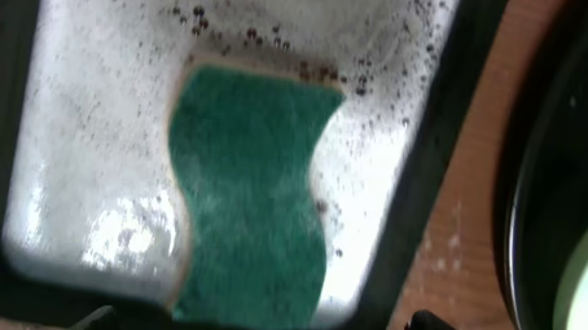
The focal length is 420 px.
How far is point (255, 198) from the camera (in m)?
0.184
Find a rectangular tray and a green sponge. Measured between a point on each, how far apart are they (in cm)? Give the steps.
Rectangular tray: pixel (384, 14), depth: about 19.1 cm
Green sponge: pixel (251, 118), depth: about 17.5 cm
Gap across the image: about 7.8 cm
Depth gap = 19.1 - 17.5 = 1.6 cm
Straight-line distance = sqrt(gap across the image^2 + depth gap^2) = sqrt(7.8^2 + 1.6^2) = 8.0 cm
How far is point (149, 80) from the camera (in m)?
0.183
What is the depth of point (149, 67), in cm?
18.2
